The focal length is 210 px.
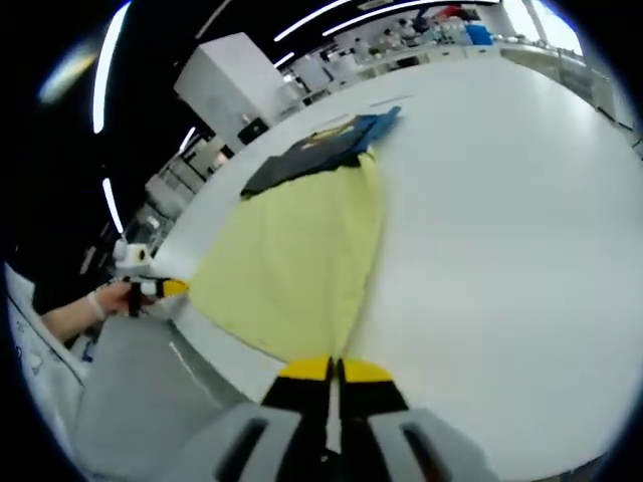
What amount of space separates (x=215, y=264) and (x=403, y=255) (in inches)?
12.31

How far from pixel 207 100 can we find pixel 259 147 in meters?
2.631

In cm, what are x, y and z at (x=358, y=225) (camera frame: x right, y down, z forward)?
(2.4, -2.9, 18.8)

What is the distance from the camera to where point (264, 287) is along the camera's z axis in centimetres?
21.3

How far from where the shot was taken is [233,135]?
8.502 ft

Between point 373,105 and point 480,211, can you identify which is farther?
point 373,105

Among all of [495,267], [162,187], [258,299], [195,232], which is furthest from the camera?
[162,187]

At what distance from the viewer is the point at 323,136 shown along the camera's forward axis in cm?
40.9

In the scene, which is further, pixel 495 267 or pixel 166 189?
pixel 166 189

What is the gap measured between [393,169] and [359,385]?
215 mm

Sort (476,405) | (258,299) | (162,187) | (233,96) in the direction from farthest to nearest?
1. (162,187)
2. (233,96)
3. (258,299)
4. (476,405)

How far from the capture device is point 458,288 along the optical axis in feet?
0.371

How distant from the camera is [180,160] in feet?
14.474

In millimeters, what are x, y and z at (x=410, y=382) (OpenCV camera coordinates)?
(44, 70, 98)

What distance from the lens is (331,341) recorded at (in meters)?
0.132

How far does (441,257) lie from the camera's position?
0.131m

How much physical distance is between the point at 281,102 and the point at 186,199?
4161mm

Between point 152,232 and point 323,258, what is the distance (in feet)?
19.942

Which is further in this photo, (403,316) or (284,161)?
(284,161)

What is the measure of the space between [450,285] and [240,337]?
0.194 metres

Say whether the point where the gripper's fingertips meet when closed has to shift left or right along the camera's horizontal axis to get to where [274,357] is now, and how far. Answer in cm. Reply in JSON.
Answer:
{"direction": "left", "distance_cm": 5.8}

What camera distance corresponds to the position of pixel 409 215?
0.167 metres

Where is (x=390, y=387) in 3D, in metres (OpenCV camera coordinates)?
(0.025, 0.056, 0.077)

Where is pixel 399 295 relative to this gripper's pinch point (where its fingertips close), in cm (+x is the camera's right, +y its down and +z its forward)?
(3.4, -3.0, 0.6)

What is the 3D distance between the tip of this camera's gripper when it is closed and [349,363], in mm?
26

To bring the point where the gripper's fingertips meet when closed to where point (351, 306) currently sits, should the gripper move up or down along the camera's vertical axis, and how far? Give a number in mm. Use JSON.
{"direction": "up", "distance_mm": 22}

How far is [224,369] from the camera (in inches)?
7.01
